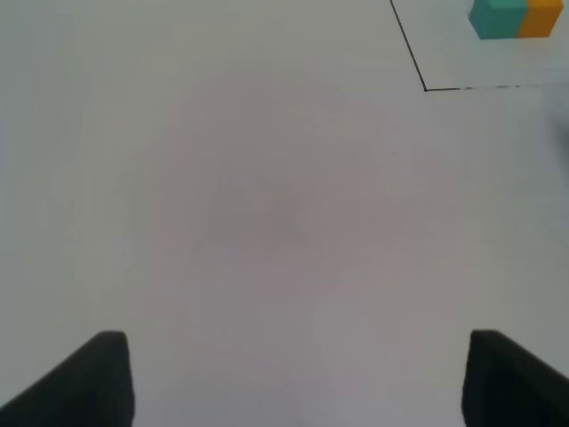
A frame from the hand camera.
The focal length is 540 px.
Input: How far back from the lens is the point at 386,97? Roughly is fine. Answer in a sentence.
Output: Relative to the camera, the point at 386,97 sits at a depth of 50 cm.
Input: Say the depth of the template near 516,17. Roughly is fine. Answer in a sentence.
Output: Along the camera's viewing axis, the template near 516,17 is 54 cm out.
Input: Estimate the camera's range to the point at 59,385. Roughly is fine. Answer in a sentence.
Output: The point at 59,385 is at a depth of 10 cm.
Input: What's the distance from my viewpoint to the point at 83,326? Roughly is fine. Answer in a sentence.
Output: Measured from the camera, the point at 83,326 is 35 cm away.
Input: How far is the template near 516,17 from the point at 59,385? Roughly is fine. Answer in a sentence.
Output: The distance of the template near 516,17 from the point at 59,385 is about 56 cm.
